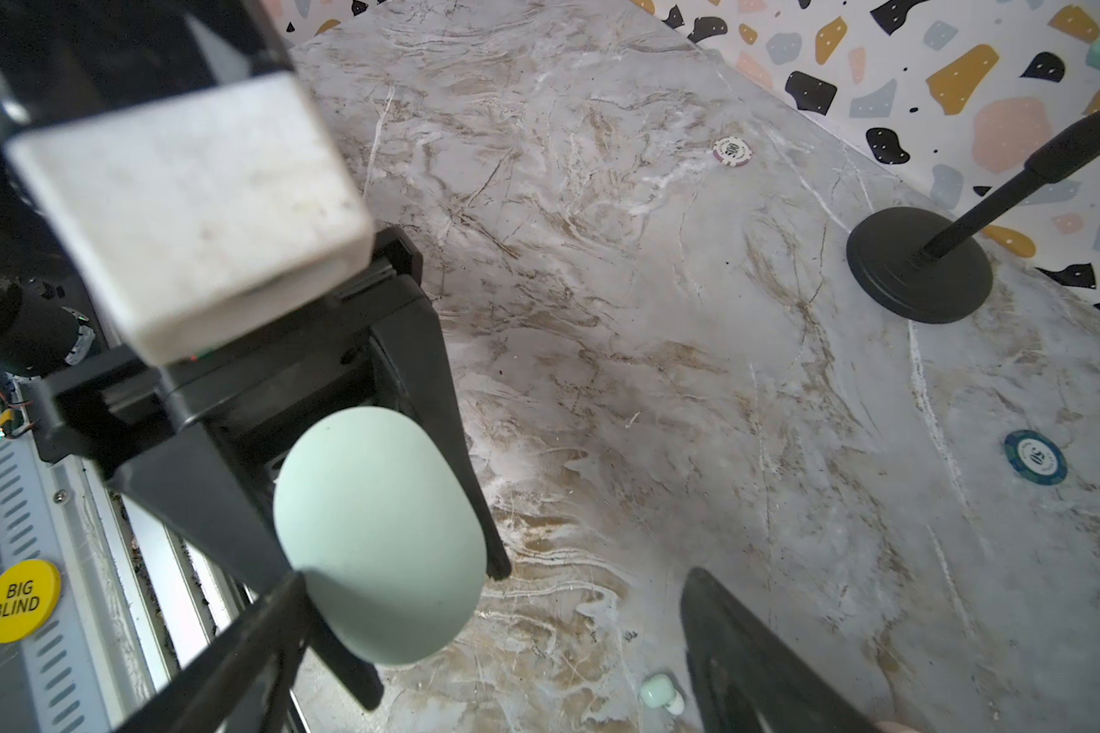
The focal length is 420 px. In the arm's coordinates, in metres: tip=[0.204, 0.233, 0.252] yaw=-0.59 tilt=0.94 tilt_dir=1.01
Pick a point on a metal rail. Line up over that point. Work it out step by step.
Metal rail: pixel (31, 501)
Where the gripper would land: (503, 584)
Offset right in the picture ≈ -0.374 m
Offset up in the picture ≈ 0.057 m
Picture right, in the arm's axes = (cos(yaw), sin(yaw)) = (cos(-0.59), sin(-0.59)) = (0.831, -0.556)
Picture up, in the arm's axes = (-sin(yaw), cos(yaw)) = (0.556, 0.831)
Move = offset right × picture right + offset up × picture up = -0.374 × (0.831, -0.556) + 0.057 × (0.556, 0.831) = (-0.279, 0.255) m
New position = tip + move = (0.204, 0.233) + (-0.279, 0.255) = (-0.075, 0.488) m
Distance to move = √((-0.279)² + 0.255²) = 0.378 m
Already lined up (within 0.02 m)? 0.378 ≥ 0.02, so no
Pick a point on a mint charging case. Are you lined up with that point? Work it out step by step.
Mint charging case: pixel (381, 534)
Where the gripper would land: (503, 584)
Offset right in the picture ≈ -0.026 m
Offset up in the picture ≈ 0.012 m
Picture right, in the arm's axes = (cos(yaw), sin(yaw)) = (cos(-0.59), sin(-0.59)) = (0.831, -0.556)
Picture up, in the arm's axes = (-sin(yaw), cos(yaw)) = (0.556, 0.831)
Move = offset right × picture right + offset up × picture up = -0.026 × (0.831, -0.556) + 0.012 × (0.556, 0.831) = (-0.015, 0.024) m
New position = tip + move = (0.204, 0.233) + (-0.015, 0.024) = (0.189, 0.257) m
Distance to move = √((-0.015)² + 0.024²) = 0.028 m
Lined up (within 0.02 m)? 0.028 ≥ 0.02, so no
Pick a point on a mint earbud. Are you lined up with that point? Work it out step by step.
Mint earbud: pixel (659, 691)
Where the gripper would land: (503, 584)
Offset right in the picture ≈ 0.099 m
Offset up in the picture ≈ -0.058 m
Picture right, in the arm's axes = (cos(yaw), sin(yaw)) = (cos(-0.59), sin(-0.59)) = (0.831, -0.556)
Picture up, in the arm's axes = (-sin(yaw), cos(yaw)) = (0.556, 0.831)
Move = offset right × picture right + offset up × picture up = 0.099 × (0.831, -0.556) + (-0.058) × (0.556, 0.831) = (0.050, -0.103) m
New position = tip + move = (0.204, 0.233) + (0.050, -0.103) = (0.254, 0.130) m
Distance to move = √(0.050² + (-0.103)²) = 0.114 m
Lined up (within 0.02 m)? 0.114 ≥ 0.02, so no
